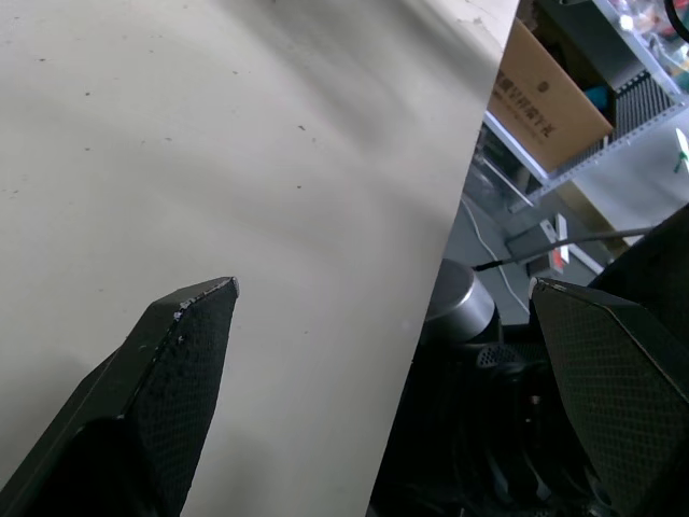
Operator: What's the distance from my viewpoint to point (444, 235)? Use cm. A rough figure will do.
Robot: 23
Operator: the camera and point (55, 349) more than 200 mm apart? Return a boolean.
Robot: false
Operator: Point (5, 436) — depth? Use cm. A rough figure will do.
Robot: 10
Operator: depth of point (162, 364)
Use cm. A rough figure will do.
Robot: 6
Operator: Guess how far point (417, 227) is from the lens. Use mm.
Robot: 222
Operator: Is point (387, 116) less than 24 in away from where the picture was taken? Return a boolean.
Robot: true
